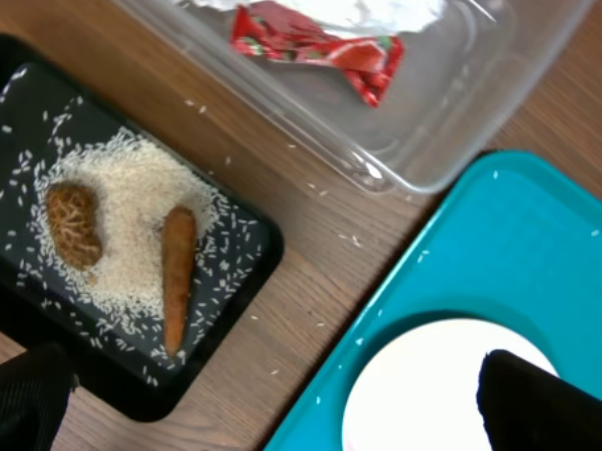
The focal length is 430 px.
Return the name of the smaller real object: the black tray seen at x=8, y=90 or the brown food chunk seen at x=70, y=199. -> The brown food chunk
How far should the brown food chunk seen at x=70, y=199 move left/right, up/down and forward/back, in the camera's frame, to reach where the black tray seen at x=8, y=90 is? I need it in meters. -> 0.058 metres to the left / 0.087 metres up / 0.016 metres forward
